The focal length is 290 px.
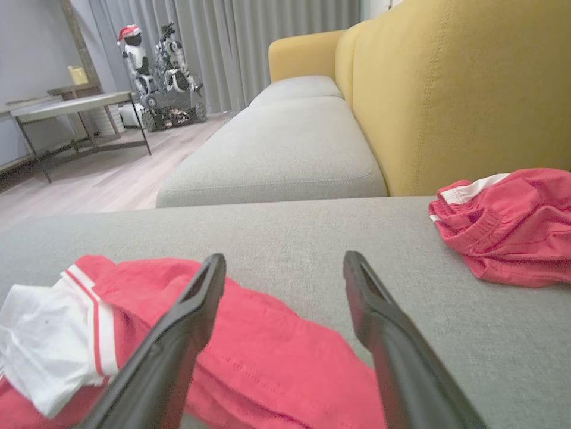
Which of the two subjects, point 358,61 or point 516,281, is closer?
point 516,281

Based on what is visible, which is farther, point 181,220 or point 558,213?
point 181,220

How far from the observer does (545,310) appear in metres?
0.236

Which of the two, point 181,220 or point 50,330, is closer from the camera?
point 50,330

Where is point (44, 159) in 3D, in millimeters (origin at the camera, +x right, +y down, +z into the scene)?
(-2154, -495, 2574)

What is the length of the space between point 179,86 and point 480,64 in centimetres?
335.7

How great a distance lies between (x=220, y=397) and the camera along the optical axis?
16.2cm

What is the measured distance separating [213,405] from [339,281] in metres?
0.161

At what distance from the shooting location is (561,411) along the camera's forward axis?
0.557 feet

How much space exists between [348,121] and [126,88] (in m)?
3.694

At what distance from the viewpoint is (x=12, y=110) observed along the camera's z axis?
2.058 metres

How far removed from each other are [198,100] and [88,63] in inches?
44.59

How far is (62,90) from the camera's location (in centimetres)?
254.2

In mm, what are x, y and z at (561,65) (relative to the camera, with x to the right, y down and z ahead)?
(427, -231, 457)

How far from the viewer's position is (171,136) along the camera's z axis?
9.465 ft

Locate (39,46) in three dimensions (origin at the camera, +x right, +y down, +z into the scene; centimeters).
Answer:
(-225.2, -153.9, 266.1)

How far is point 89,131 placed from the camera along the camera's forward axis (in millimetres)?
2731

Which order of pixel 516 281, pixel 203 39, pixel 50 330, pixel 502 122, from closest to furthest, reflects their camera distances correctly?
pixel 50 330 → pixel 516 281 → pixel 502 122 → pixel 203 39

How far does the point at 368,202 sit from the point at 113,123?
335.6 cm

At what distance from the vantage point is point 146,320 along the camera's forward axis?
0.698 ft

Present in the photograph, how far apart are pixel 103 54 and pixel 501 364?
4.506 meters

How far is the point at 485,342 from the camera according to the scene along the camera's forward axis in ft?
0.707

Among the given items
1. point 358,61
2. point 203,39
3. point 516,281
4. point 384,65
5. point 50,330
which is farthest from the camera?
point 203,39
